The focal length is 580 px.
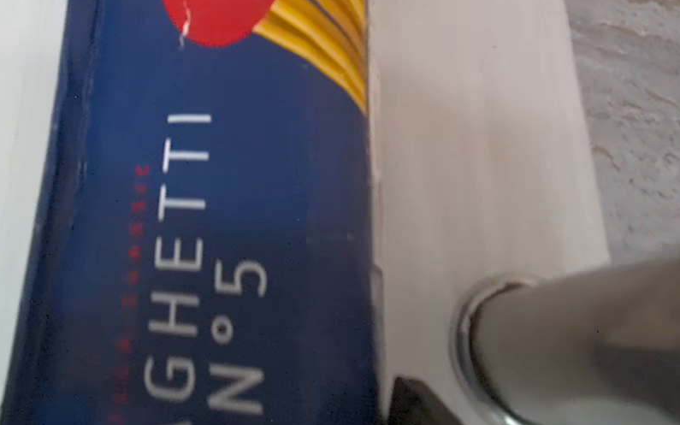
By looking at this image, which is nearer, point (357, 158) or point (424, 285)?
point (357, 158)

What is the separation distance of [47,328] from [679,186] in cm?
21.3

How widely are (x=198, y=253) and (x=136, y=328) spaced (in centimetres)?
1.5

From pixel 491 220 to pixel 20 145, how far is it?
0.12 metres

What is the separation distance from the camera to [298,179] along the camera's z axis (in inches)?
4.02

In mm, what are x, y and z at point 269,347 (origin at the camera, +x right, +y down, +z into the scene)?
(-12, 19, 96)

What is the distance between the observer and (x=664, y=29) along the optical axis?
246 mm

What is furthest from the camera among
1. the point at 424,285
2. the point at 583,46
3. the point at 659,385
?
the point at 583,46

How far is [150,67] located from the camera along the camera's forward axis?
0.10 meters

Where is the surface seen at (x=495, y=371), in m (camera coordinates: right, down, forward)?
(0.029, 0.028, 0.139)

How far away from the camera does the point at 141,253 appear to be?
0.316 feet

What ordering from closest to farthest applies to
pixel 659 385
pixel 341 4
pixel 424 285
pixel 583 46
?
pixel 659 385 → pixel 341 4 → pixel 424 285 → pixel 583 46

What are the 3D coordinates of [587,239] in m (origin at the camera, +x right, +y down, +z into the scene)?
(0.052, 0.003, 0.153)

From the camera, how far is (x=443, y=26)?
158 millimetres

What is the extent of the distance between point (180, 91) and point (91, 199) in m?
0.03

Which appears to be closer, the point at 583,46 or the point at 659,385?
the point at 659,385

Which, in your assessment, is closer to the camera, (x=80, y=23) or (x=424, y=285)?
(x=80, y=23)

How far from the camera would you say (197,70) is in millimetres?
102

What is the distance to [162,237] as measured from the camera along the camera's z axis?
97 mm

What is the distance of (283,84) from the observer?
105 millimetres

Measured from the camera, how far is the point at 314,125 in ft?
0.35

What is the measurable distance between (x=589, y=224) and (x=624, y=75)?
0.11m

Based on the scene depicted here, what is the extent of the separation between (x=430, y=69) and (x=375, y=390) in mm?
80
